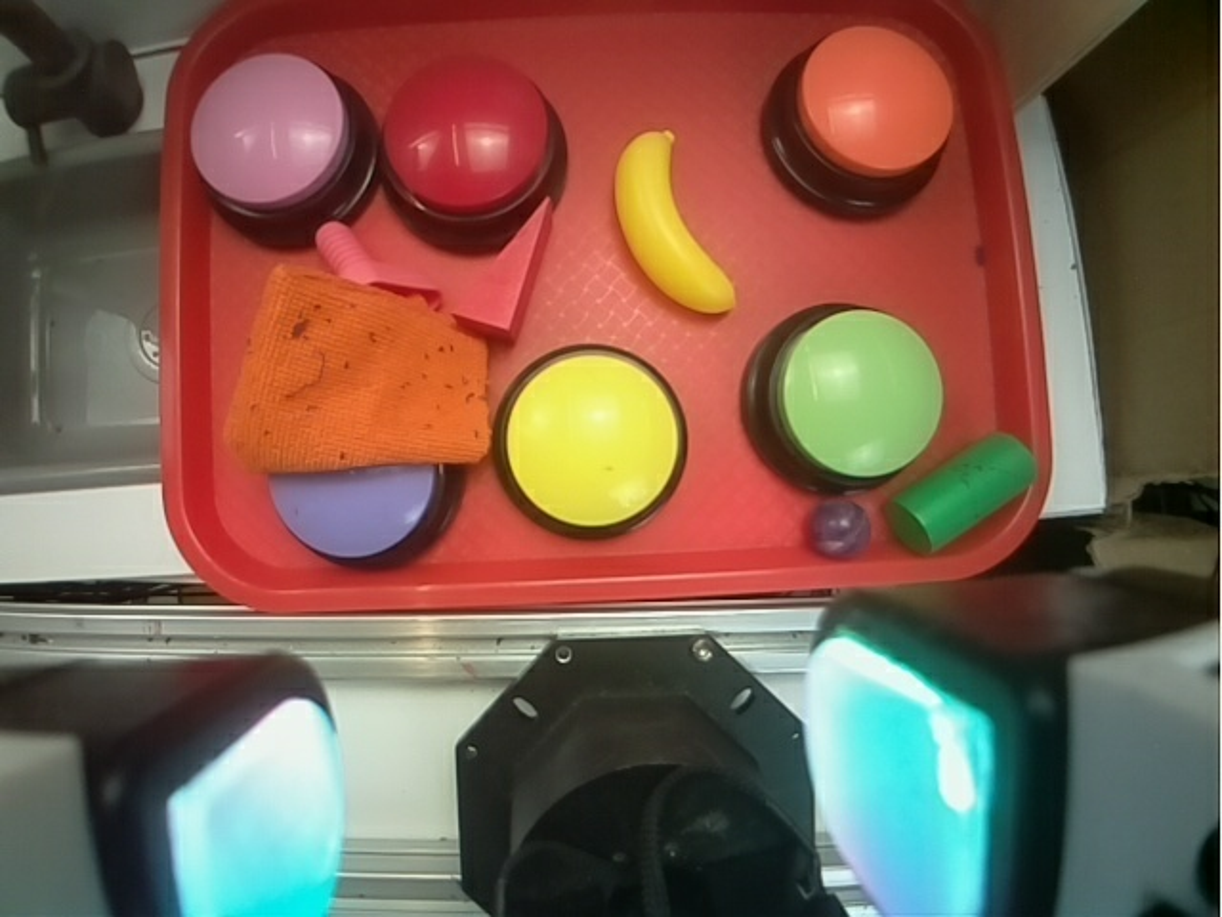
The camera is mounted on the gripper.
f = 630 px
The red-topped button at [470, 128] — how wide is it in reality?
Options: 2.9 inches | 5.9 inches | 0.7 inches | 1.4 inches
2.9 inches
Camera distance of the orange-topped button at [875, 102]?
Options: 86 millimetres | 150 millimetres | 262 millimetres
262 millimetres
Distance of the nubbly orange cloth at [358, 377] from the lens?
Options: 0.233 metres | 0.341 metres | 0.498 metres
0.233 metres
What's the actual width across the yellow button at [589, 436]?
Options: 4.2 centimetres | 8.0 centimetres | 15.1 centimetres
8.0 centimetres
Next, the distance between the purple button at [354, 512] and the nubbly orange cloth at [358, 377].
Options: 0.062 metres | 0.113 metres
0.062 metres
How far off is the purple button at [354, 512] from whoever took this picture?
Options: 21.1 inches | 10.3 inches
10.3 inches
